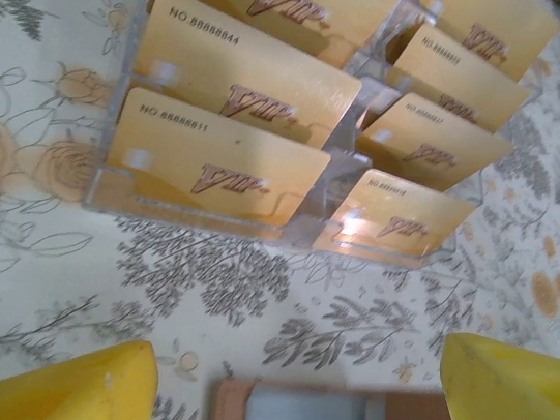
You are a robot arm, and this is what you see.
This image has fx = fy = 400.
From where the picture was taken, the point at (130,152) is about 15 centimeters away.
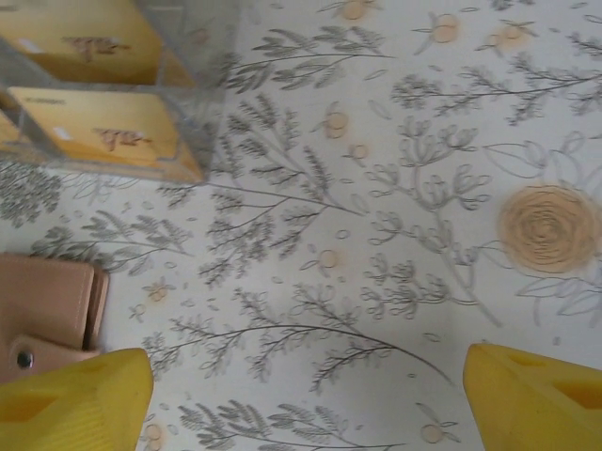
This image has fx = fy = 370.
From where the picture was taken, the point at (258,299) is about 19 centimeters away.
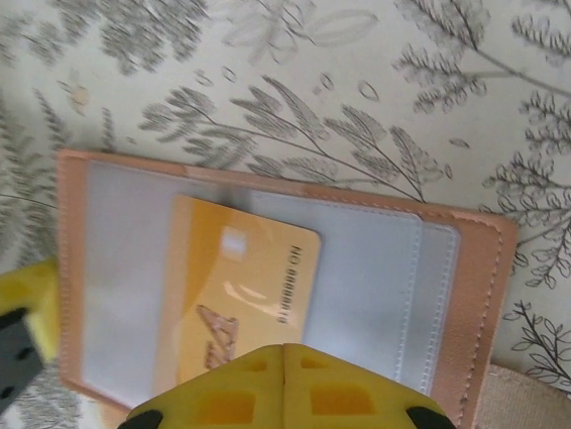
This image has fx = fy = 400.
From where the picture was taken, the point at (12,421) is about 21 centimeters away.
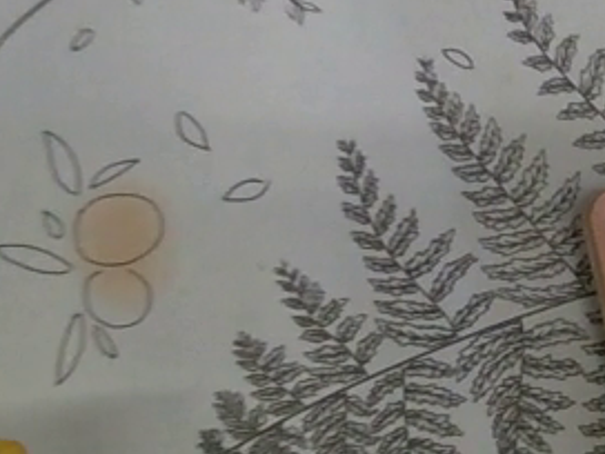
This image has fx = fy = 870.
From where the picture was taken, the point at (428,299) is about 13 centimeters away.
